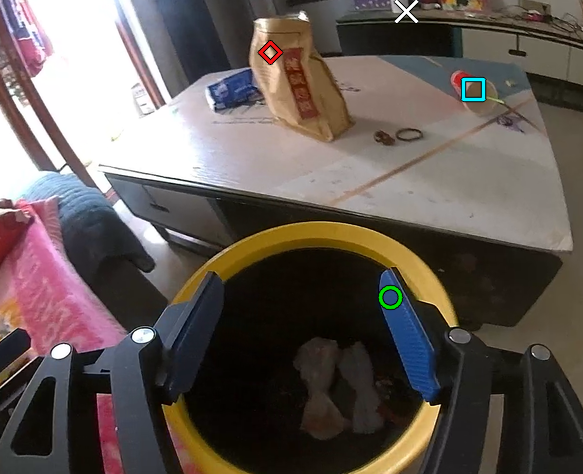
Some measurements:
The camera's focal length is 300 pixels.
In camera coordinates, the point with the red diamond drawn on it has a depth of 483 millimeters.
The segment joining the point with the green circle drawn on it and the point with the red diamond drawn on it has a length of 529 millimeters.
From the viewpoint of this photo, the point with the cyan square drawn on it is 460 millimeters away.
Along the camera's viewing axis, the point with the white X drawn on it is 1245 millimeters out.
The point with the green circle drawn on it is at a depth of 107 millimeters.
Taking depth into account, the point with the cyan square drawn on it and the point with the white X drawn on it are 1283 millimeters apart.
